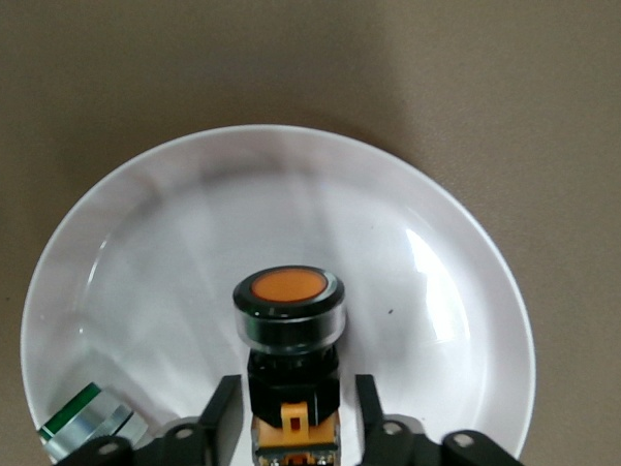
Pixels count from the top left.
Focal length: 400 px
To center the gripper's aim on the white plate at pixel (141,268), which vertical direction in the camera picture?
Up.
